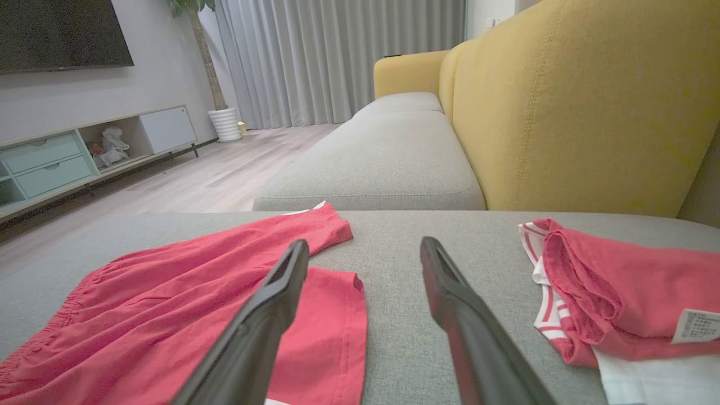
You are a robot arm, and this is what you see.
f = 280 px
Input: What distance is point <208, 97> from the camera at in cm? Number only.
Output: 327.8
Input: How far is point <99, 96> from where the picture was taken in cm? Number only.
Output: 214.0
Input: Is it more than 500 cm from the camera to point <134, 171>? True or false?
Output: false
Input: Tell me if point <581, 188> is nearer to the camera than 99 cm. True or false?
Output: true
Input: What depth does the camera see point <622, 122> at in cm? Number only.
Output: 40.2
